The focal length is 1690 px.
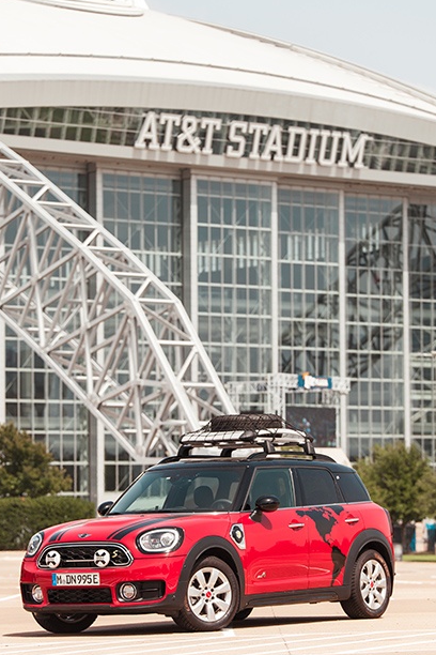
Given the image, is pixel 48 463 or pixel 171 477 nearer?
pixel 171 477

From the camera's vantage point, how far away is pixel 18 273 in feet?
186

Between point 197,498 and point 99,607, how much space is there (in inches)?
74.5

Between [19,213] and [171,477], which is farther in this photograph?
[19,213]

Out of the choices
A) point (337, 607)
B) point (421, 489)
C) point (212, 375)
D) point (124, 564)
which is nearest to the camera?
point (124, 564)

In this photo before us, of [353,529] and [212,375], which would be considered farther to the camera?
[212,375]

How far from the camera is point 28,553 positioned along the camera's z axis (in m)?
17.1

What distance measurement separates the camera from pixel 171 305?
52.3m

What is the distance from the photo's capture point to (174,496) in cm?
1773

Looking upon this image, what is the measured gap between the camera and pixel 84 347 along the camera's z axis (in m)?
54.9

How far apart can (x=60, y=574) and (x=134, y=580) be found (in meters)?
0.80

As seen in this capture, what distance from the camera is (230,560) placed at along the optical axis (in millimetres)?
16860

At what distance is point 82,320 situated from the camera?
54.6 metres

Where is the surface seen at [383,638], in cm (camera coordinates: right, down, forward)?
(153, 287, 1556)

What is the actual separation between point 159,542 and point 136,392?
3554 cm

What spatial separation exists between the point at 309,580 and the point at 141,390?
35077 mm

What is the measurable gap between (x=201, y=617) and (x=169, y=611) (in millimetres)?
388

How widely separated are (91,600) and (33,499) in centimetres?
5218

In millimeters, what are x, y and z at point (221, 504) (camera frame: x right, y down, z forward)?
(39, 1831, 17433)

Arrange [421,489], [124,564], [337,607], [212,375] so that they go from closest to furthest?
[124,564] < [337,607] < [212,375] < [421,489]

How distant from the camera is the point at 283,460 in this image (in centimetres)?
1829

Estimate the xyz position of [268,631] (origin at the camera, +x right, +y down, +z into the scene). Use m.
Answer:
(0.50, 3.00, 16.60)

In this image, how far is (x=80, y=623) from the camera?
56.4 ft
